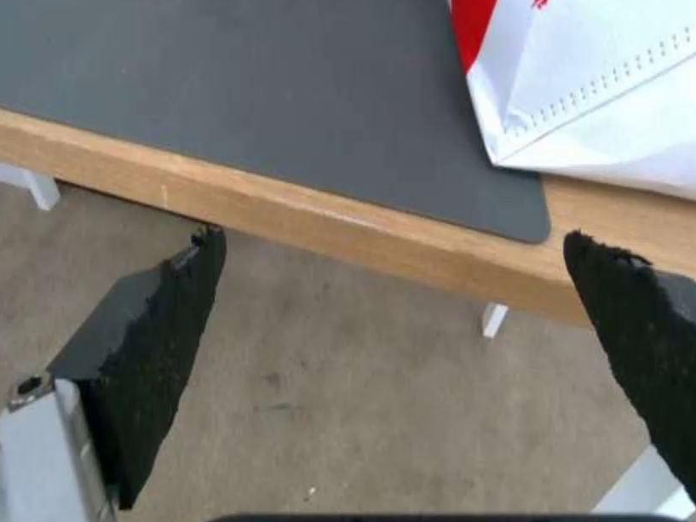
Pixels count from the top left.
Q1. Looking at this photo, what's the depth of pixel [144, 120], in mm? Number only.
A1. 228

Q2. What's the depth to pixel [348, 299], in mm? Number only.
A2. 1127

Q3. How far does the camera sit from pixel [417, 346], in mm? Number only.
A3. 1077

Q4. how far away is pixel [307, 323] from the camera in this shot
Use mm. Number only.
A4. 1073

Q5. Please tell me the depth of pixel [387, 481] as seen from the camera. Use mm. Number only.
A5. 892

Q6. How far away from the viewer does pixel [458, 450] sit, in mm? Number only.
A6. 946

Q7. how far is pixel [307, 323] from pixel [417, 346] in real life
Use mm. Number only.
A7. 288

